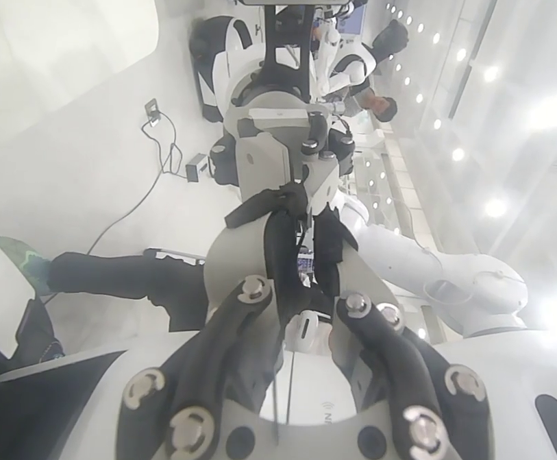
**What depth does the camera see the surface at (53, 209) at? In meters, please.**
1.23 m

**Could you estimate how far the small box located at (194, 164) is from the camera? In meters, please.**
2.20 m

**Which is further off, the surface at (461, 153) or the surface at (37, 356)?**
the surface at (461, 153)

